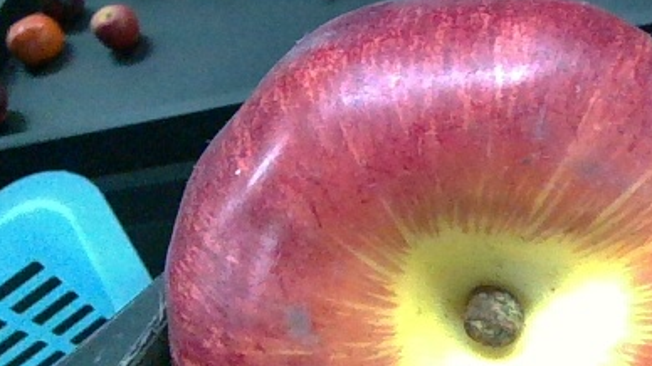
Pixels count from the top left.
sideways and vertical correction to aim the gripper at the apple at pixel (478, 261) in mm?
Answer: Right 0 millimetres, up 23 millimetres
